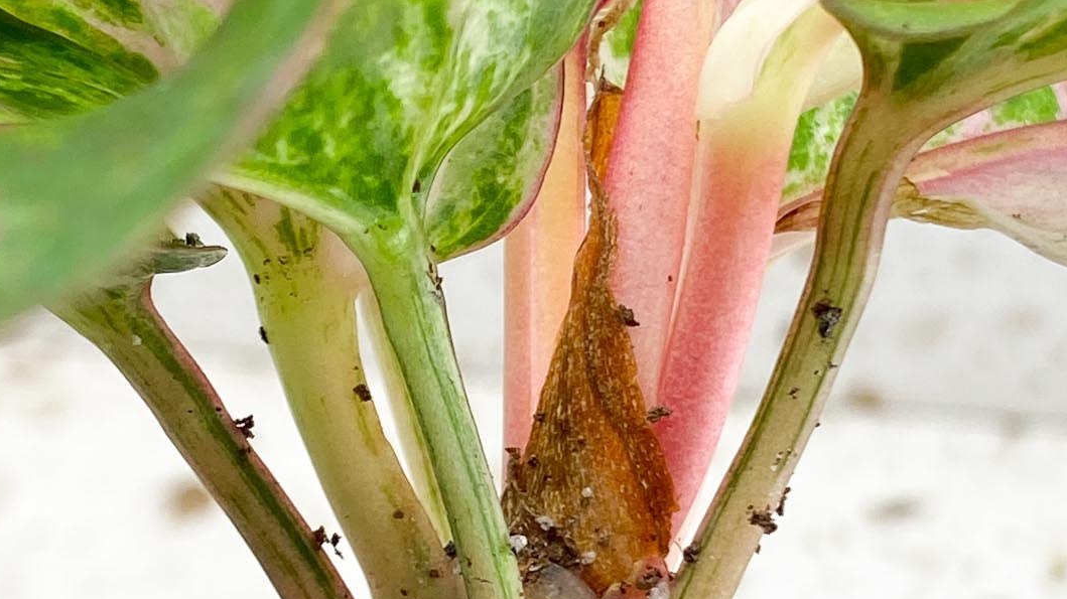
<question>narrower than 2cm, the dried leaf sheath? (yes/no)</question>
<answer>Yes</answer>
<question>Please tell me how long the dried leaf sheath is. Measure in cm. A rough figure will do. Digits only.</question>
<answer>3</answer>
